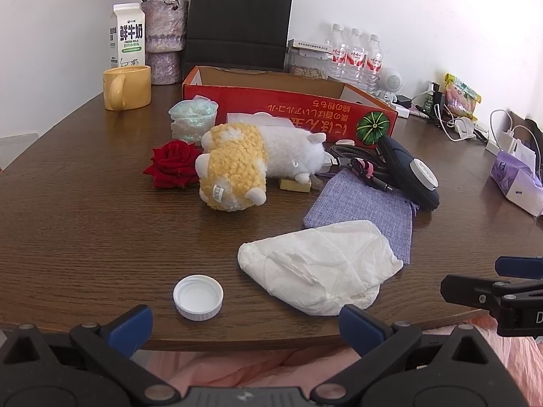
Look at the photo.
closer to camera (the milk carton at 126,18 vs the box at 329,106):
box
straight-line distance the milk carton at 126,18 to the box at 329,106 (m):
0.529
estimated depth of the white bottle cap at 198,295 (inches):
6.8
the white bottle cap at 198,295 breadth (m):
0.029
